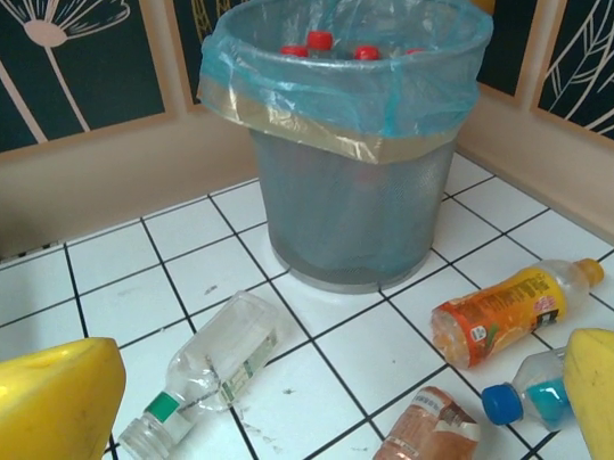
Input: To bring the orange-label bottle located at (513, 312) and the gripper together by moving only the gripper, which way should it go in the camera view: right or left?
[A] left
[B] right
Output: [B] right
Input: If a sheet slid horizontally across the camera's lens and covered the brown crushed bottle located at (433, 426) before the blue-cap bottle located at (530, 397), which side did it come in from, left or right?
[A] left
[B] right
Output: [A] left
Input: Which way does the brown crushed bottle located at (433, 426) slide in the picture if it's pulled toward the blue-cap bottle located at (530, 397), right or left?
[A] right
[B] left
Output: [A] right
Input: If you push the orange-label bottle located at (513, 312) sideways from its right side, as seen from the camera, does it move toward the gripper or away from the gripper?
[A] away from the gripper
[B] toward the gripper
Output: [B] toward the gripper
